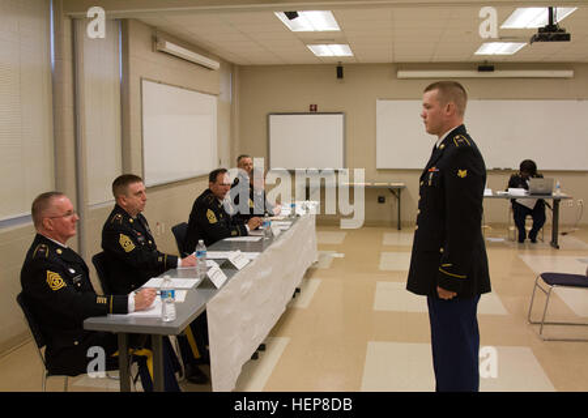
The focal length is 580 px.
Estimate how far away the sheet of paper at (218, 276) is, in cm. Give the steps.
Endpoints: (210, 267), (223, 285)
True span ≈ 12.1 cm
Span in pixels = √((223 - 210)² + (285 - 267)²) = 22 px
Distance from the camera = focal length · true span / span in pixels = 580 · 12.1 / 22 = 319.0 cm
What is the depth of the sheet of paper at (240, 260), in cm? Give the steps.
Endpoints: (232, 253), (245, 266)
True span ≈ 11.4 cm
Span in pixels = √((245 - 232)² + (266 - 253)²) = 18 px
Distance from the camera = focal length · true span / span in pixels = 580 · 11.4 / 18 = 367.3 cm
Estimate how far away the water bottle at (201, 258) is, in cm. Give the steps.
Endpoints: (201, 239), (200, 278)
True span ≈ 23.7 cm
Span in pixels = √((201 - 200)² + (278 - 239)²) = 39 px
Distance from the camera = focal length · true span / span in pixels = 580 · 23.7 / 39 = 352.5 cm
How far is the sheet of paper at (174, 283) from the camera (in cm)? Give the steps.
Endpoints: (146, 282), (199, 283)
True span ≈ 29.4 cm
Span in pixels = √((199 - 146)² + (283 - 282)²) = 53 px
Distance from the camera = focal length · true span / span in pixels = 580 · 29.4 / 53 = 321.7 cm
